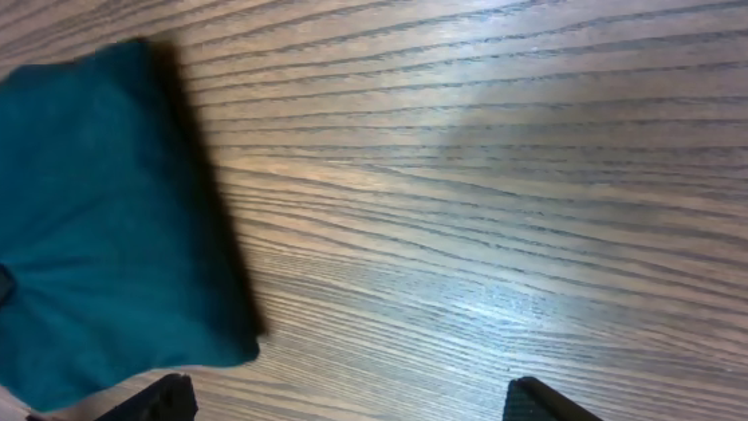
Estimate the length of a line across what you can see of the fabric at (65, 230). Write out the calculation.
Physical size ≈ 19.8 cm
Edges: (9, 76), (120, 380)
Apparent size = √((120 − 9)² + (380 − 76)²) = 324 px
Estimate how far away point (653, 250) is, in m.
0.172
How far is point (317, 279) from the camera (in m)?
0.253
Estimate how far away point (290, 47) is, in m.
0.199
